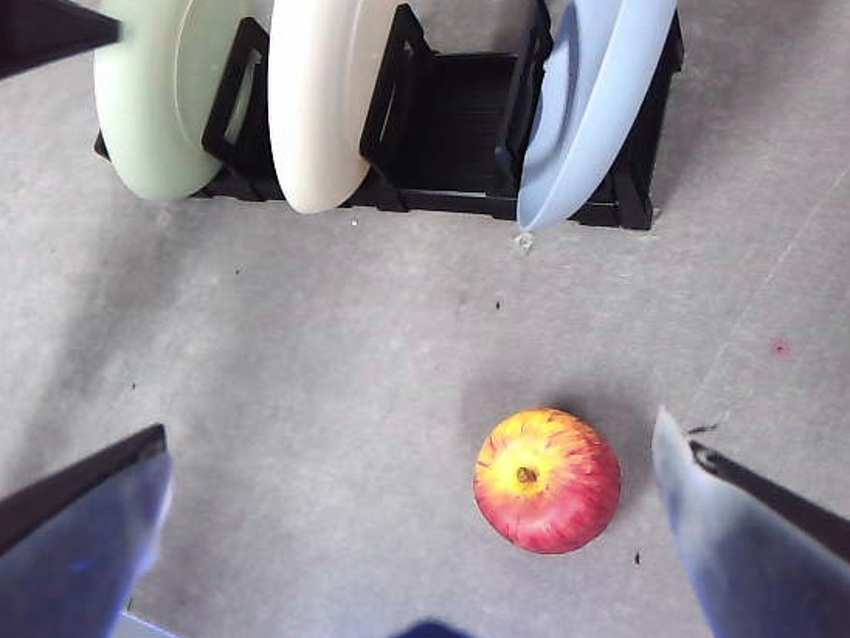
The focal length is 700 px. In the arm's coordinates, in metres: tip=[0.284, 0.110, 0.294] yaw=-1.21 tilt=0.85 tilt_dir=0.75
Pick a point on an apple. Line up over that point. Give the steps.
Apple: at (548, 474)
Spot straight below the gripper: (623, 549)
Offset right in the picture ≈ -0.024 m
Offset up in the picture ≈ 0.030 m
Picture right, in the arm's axes = (cos(yaw), sin(yaw)) = (cos(-1.21), sin(-1.21)) = (0.353, -0.936)
Picture up, in the arm's axes = (-sin(yaw), cos(yaw)) = (0.936, 0.353)
Move = offset right × picture right + offset up × picture up = -0.024 × (0.353, -0.936) + 0.030 × (0.936, 0.353) = (0.020, 0.033) m
New position = tip + move = (0.284, 0.110) + (0.020, 0.033) = (0.304, 0.143) m
Distance to move = √(0.020² + 0.033²) = 0.039 m
Lined up before moving (within 0.02 m)? 0.039 ≥ 0.02, so no
